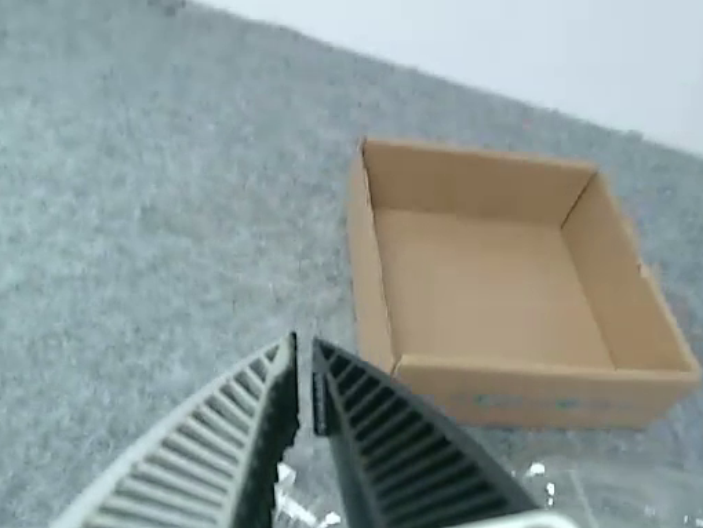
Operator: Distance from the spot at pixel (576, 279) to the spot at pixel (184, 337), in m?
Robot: 0.250 m
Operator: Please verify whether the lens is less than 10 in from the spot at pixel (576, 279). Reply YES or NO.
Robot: NO
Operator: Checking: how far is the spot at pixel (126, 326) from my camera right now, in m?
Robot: 0.298 m
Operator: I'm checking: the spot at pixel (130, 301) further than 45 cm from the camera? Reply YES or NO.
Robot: NO
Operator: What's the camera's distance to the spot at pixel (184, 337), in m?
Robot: 0.301 m
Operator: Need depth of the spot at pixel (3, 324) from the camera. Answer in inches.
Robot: 11.2 in
